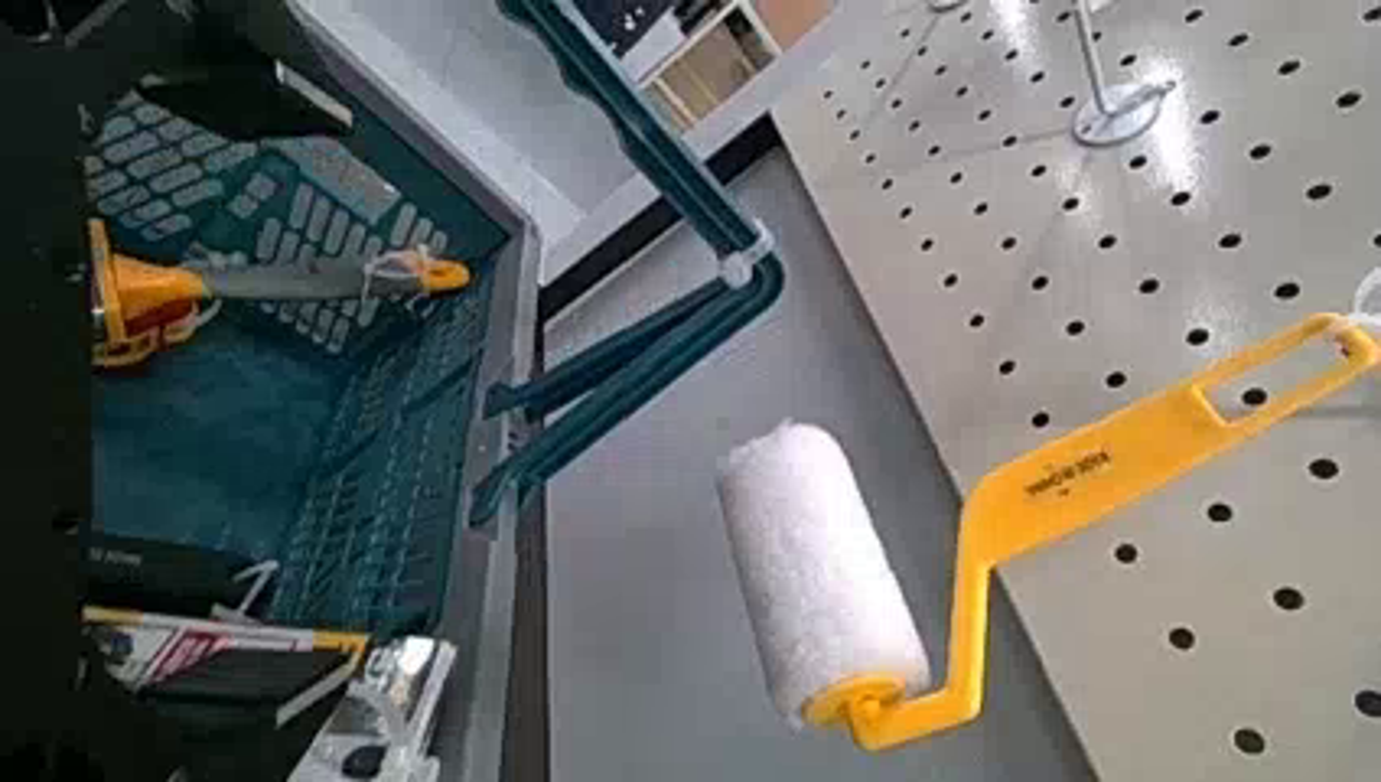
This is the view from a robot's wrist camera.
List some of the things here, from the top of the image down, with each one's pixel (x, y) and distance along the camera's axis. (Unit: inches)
metal pegboard hook: [1115, 115]; 12.1 in
white metal pegboard: [1027, 285]; 11.7 in
teal plastic basket: [324, 441]; 13.9 in
yellow paint roller: [838, 643]; 6.7 in

